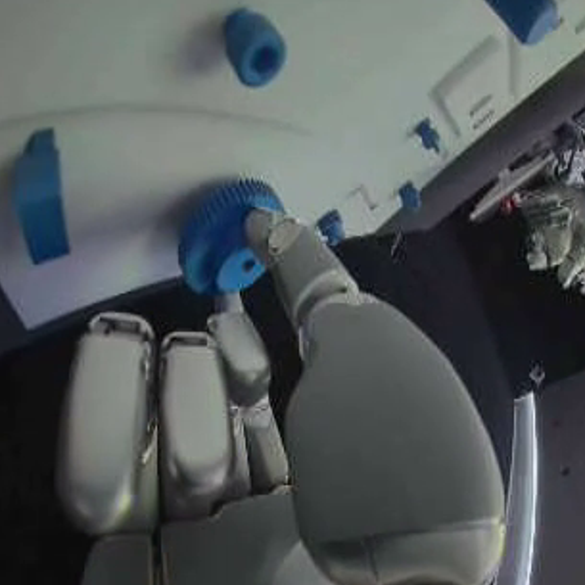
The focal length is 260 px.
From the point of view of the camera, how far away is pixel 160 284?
0.526 ft

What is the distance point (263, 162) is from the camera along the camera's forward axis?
0.415ft

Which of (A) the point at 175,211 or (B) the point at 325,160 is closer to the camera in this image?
(A) the point at 175,211

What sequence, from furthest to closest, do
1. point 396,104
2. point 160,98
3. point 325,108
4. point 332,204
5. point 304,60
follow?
point 332,204
point 396,104
point 325,108
point 304,60
point 160,98

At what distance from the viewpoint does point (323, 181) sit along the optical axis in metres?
0.175

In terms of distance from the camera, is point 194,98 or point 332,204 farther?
point 332,204

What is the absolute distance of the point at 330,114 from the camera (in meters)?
0.116

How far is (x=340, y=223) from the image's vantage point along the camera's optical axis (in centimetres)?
22.7

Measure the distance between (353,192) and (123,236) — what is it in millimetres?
180

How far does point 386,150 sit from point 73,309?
0.734ft

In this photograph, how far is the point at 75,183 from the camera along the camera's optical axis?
2.69 inches

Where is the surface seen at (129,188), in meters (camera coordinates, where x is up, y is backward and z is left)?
(0.035, -0.088, 0.063)

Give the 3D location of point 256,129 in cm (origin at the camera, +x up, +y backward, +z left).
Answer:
(5.7, -10.4, 1.5)

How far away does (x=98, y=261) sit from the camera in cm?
10.6

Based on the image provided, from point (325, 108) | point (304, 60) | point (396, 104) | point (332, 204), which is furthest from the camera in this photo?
point (332, 204)

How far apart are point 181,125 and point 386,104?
110mm

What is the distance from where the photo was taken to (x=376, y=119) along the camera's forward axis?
0.462 feet

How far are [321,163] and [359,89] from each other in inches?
1.98

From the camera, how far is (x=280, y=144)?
0.122 metres

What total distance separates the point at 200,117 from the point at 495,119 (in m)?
0.296

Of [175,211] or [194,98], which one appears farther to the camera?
[175,211]

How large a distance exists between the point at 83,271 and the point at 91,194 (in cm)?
4.3

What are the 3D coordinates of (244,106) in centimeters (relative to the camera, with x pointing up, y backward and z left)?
(5.0, -7.9, 1.6)
